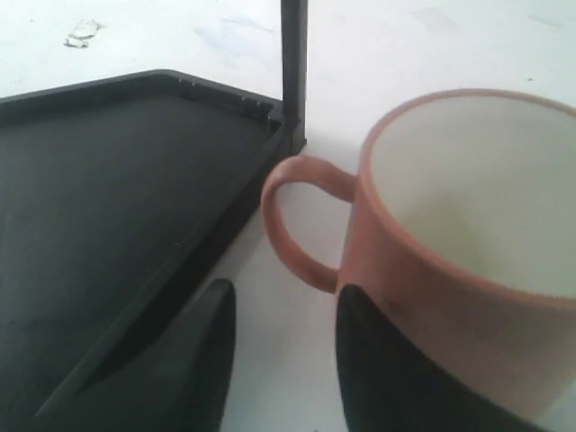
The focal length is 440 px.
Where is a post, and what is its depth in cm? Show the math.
Location: (293, 63)
Edges: (283, 76), (305, 76)
Size in the image = 305 - 283 = 22 px
Real size ≈ 1.2 cm
Depth = focal length · real size / size in the image = 440 · 1.2 / 22 = 24.0 cm
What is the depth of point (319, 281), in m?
0.17
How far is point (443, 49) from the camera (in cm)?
35.7
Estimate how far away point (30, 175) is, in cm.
23.8
